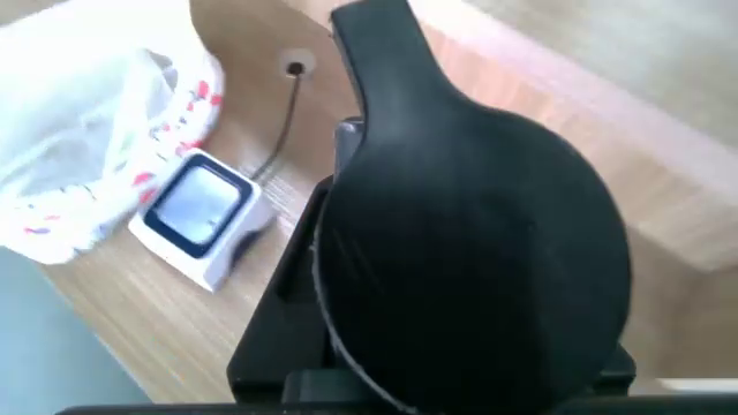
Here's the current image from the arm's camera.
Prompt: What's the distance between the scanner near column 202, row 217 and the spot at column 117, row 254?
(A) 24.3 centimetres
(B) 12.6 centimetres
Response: (B)

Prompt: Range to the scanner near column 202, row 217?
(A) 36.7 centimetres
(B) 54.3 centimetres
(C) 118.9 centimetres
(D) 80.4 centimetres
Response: (A)

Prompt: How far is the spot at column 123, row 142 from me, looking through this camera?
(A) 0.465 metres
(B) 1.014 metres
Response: (A)

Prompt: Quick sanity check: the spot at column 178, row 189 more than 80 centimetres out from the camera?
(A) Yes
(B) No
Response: (B)

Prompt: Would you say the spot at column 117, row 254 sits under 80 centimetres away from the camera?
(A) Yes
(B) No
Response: (A)

